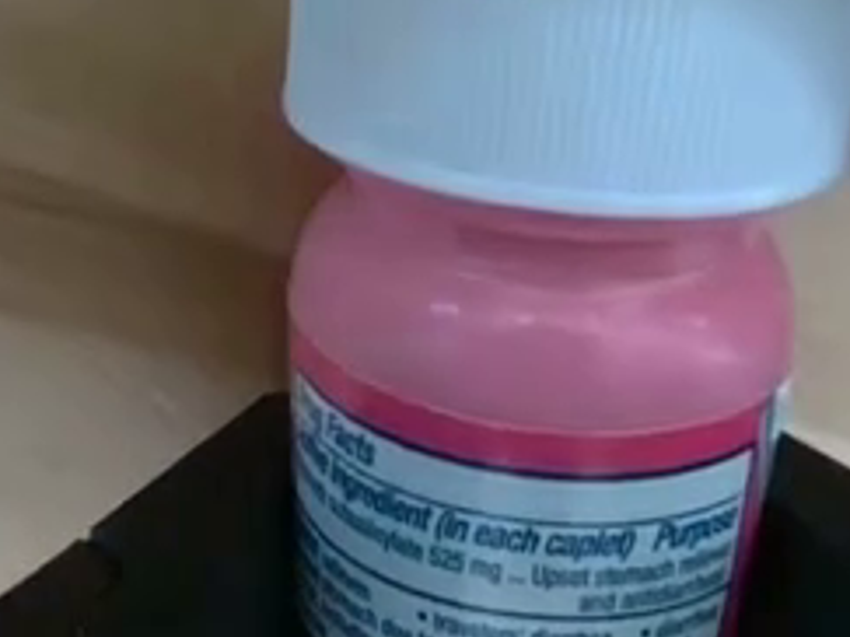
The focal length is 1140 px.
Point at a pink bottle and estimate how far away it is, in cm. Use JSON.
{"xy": [585, 8], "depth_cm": 6.2}
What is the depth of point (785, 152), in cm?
6.8
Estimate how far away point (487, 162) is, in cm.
6.5
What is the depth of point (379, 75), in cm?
6.7
